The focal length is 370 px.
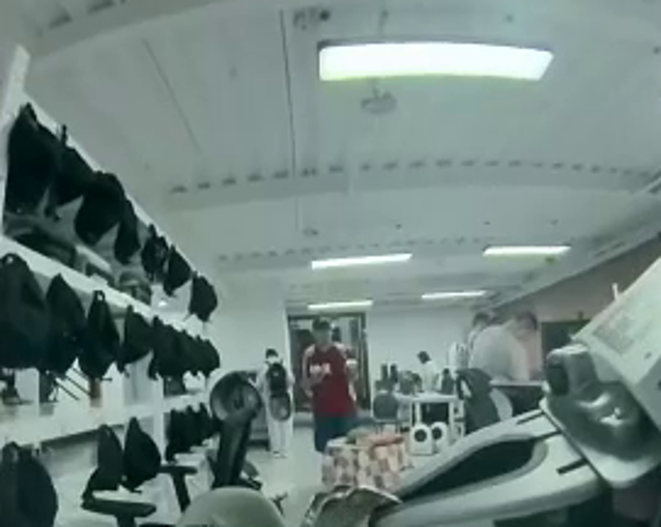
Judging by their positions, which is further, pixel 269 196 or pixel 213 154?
pixel 269 196

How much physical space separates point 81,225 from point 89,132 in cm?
168.3

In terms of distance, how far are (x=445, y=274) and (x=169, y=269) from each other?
4.71m

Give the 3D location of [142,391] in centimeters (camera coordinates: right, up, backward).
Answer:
(-82.8, -56.5, -143.2)

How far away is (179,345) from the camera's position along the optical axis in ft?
5.41

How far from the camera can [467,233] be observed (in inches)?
207.28

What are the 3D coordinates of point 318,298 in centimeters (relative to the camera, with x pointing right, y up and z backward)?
(-16.1, -49.0, -527.3)

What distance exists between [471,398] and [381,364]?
411.9 cm

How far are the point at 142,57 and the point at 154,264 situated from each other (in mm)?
1294

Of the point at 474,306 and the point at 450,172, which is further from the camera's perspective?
the point at 474,306

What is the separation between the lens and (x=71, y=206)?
989 mm

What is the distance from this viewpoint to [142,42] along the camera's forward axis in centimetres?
179.3

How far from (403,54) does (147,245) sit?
1509mm

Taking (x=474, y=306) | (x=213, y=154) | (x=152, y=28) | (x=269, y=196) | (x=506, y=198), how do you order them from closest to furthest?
(x=152, y=28)
(x=213, y=154)
(x=269, y=196)
(x=506, y=198)
(x=474, y=306)

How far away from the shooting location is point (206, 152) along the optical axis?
2916mm

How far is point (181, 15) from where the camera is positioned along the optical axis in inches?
59.91

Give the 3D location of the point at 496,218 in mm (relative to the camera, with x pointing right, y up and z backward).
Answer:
(2069, 595, -4812)

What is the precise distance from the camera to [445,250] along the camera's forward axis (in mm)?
5316

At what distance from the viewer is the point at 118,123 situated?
7.636 feet

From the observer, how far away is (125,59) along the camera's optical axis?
1859 millimetres

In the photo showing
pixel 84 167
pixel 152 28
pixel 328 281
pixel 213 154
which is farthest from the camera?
pixel 328 281

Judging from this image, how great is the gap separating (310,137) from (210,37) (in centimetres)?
121.8

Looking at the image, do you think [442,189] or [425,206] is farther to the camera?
[425,206]
